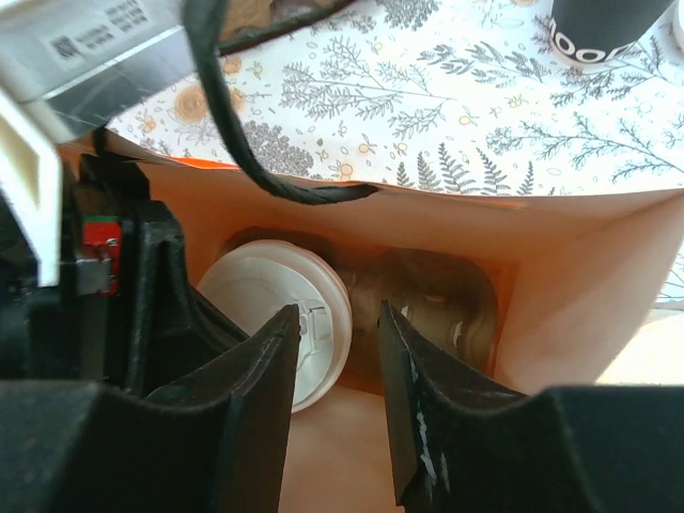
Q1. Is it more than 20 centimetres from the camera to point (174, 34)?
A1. No.

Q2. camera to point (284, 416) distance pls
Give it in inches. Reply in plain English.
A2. Point (284, 416) lies at roughly 4.5 inches from the camera.

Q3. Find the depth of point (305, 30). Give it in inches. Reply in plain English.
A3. The distance from the camera to point (305, 30) is 15.7 inches.

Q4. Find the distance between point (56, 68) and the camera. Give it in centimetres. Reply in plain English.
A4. From where the picture was taken, point (56, 68) is about 8.3 centimetres away.

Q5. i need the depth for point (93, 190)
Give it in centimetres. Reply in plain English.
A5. The camera is separated from point (93, 190) by 11.5 centimetres.

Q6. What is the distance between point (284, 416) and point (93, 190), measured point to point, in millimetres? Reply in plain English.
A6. Between point (284, 416) and point (93, 190), the distance is 81 millimetres.

